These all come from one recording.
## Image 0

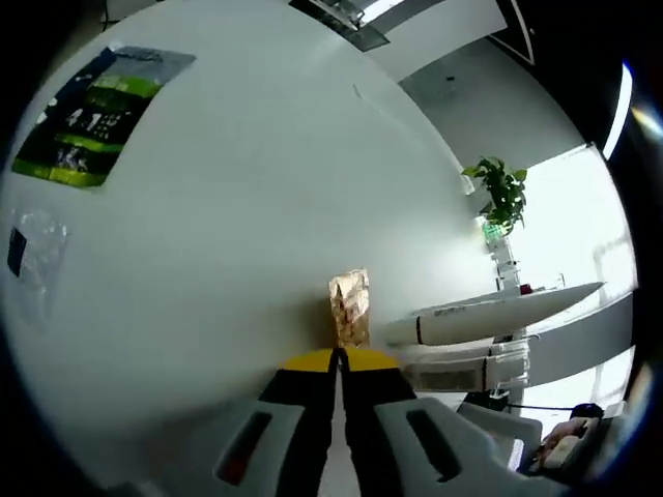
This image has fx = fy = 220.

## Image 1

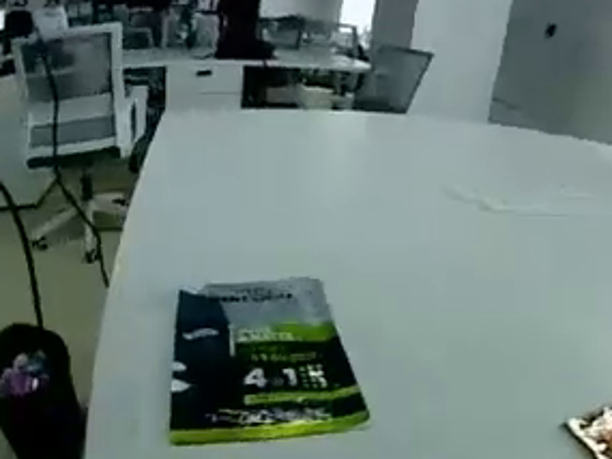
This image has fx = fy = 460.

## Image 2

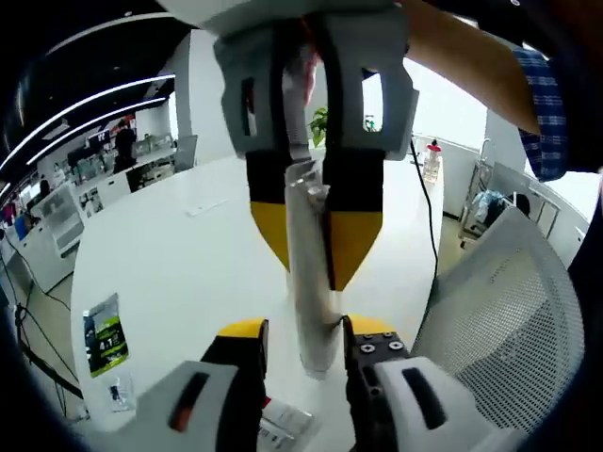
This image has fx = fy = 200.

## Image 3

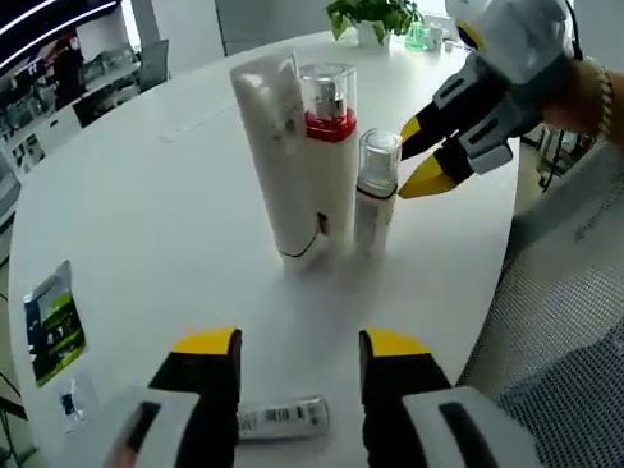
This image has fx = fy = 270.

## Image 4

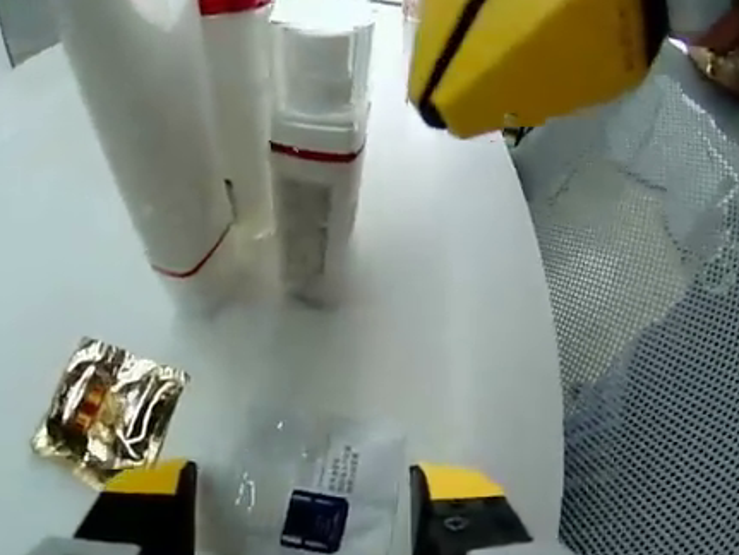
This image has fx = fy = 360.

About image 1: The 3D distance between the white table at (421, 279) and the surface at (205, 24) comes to 311 centimeters.
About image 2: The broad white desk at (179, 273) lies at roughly 31 centimeters from the camera.
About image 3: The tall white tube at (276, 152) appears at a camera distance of 16 centimeters.
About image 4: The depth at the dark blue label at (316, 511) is 11 centimeters.
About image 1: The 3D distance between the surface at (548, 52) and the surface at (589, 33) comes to 45 centimeters.
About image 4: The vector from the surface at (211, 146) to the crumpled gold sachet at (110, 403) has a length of 11 centimeters.
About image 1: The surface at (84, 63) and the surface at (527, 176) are 162 centimeters apart.
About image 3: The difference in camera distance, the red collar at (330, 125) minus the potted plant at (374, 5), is -54 centimeters.
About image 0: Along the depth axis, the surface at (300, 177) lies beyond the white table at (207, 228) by 6 centimeters.
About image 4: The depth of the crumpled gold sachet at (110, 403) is 12 centimeters.
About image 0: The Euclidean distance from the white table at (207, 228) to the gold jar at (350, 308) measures 9 centimeters.
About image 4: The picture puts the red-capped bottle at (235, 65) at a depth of 11 centimeters.
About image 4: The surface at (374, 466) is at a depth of 13 centimeters.
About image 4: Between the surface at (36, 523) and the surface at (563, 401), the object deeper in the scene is the surface at (563, 401).
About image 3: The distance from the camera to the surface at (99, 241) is 30 centimeters.
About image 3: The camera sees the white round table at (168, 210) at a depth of 32 centimeters.
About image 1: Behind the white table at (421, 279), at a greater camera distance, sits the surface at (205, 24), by 257 centimeters.
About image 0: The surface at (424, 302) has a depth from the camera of 25 centimeters.
